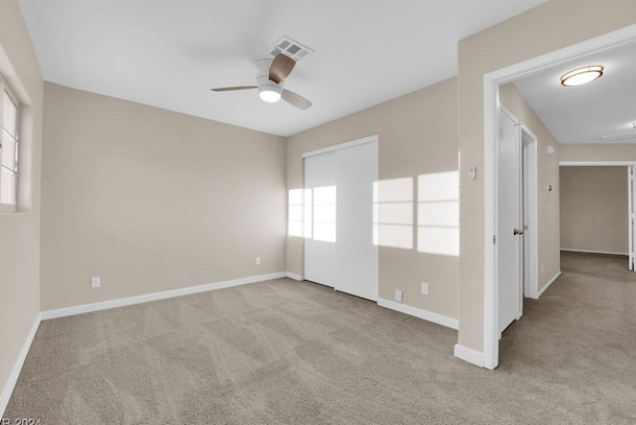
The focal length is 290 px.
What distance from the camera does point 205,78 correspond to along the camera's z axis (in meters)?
3.10

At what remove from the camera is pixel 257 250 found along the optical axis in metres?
4.97

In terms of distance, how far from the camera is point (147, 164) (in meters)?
3.85

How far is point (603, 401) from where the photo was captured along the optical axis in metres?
1.84

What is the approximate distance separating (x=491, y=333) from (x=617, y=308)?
8.96ft

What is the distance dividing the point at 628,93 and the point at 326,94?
3576 millimetres

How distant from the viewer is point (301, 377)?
211cm

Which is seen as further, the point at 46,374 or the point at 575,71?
the point at 575,71

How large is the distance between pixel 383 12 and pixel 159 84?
252 centimetres

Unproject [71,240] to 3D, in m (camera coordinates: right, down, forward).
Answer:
(-2.84, 0.32, 3.30)

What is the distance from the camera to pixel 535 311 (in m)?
3.47

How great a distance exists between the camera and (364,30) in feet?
7.53

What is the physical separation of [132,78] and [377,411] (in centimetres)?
379

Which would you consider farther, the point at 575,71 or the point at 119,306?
the point at 119,306

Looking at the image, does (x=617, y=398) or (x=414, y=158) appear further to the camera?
(x=414, y=158)

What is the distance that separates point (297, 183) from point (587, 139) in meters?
5.57

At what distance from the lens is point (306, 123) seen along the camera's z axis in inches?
184

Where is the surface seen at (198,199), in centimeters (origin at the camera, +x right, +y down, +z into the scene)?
(-179, -19, 431)

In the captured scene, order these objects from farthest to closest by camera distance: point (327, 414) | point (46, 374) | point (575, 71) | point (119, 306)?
point (119, 306)
point (575, 71)
point (46, 374)
point (327, 414)

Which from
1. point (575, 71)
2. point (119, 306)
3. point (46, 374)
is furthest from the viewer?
point (119, 306)

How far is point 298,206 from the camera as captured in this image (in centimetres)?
519

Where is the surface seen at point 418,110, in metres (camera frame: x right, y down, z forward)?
(1.17, -1.19, 3.37)

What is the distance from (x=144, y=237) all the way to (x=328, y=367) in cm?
299
